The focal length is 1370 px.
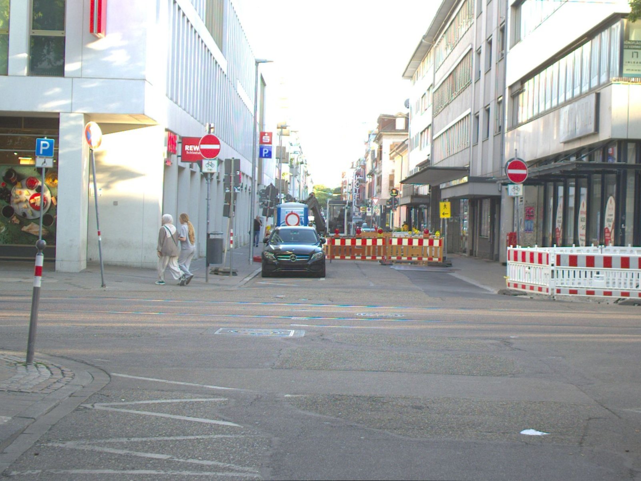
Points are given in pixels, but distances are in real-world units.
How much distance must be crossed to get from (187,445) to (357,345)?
7868 millimetres

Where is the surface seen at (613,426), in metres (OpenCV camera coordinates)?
(2.33, 1.47, 10.90)

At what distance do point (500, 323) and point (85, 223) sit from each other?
46.6 ft

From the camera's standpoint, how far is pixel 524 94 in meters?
51.8

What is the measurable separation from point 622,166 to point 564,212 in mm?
11304

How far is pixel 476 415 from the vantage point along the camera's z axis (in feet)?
36.6

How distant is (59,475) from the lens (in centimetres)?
835

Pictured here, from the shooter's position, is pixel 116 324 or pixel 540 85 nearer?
pixel 116 324

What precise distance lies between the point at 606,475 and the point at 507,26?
4997cm

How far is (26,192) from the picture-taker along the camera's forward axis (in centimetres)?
3673

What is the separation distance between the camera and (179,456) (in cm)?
895

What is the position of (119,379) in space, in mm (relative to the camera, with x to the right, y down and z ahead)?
(-1892, 1302, 12983)

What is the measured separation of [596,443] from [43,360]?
6856mm

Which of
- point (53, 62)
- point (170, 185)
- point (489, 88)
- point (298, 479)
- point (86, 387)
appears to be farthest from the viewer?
point (489, 88)

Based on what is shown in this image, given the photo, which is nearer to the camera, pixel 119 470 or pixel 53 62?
pixel 119 470

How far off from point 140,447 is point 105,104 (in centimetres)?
2451

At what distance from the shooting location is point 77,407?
36.0 feet

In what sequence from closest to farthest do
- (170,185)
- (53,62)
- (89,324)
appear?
(89,324) → (53,62) → (170,185)

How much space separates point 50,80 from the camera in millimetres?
33044

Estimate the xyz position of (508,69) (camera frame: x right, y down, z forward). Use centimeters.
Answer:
(778, -701, 5668)

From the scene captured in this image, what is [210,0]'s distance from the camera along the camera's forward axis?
152 ft

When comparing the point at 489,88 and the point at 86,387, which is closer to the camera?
the point at 86,387

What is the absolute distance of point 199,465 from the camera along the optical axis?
873 cm
